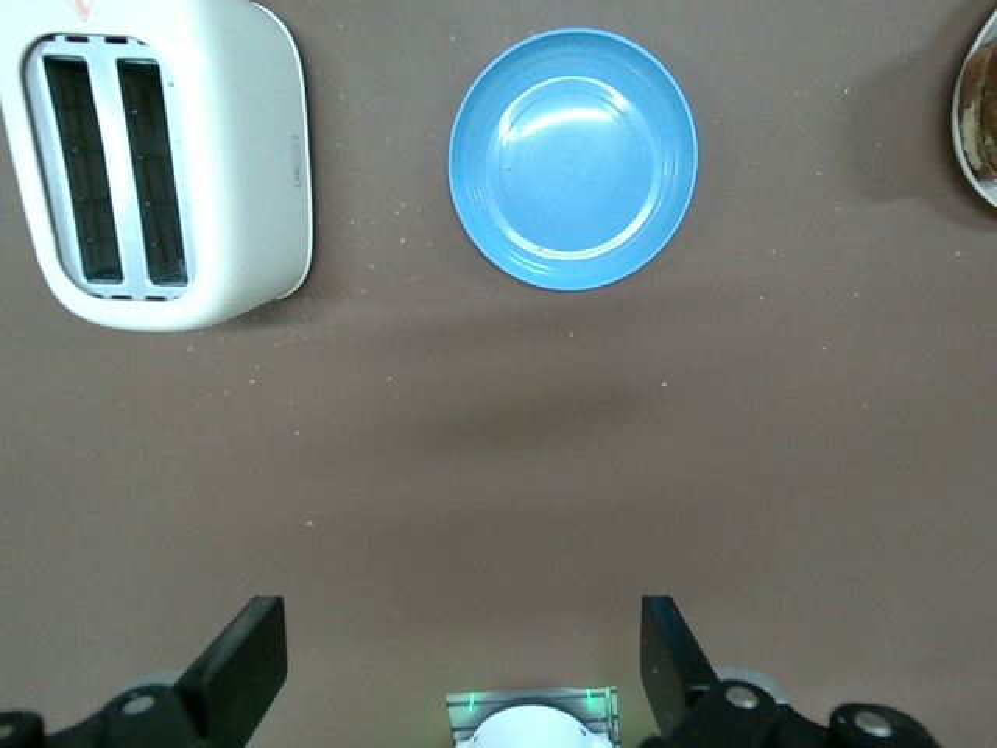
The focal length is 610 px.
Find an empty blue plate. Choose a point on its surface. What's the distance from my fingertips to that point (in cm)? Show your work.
Where the fingertips would meet: at (466, 609), depth ≈ 16.4 cm
Empty blue plate: at (574, 158), depth ≈ 49.5 cm
Ahead = object depth - fingertip depth = 49.5 - 16.4 = 33.1 cm
Right of the fingertips ≈ 6.8 cm
Down from the fingertips ≈ -24.5 cm
Straight-line distance = sqrt(ahead^2 + right^2 + down^2) = sqrt(33.1^2 + 6.8^2 + (-24.5)^2) = 41.7 cm
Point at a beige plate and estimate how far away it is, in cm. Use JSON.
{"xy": [958, 133], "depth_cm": 46.3}
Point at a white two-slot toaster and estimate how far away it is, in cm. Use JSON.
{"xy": [158, 158], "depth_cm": 38.3}
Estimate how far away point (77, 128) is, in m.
0.37
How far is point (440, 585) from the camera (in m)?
0.64
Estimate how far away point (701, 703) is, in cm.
10.4
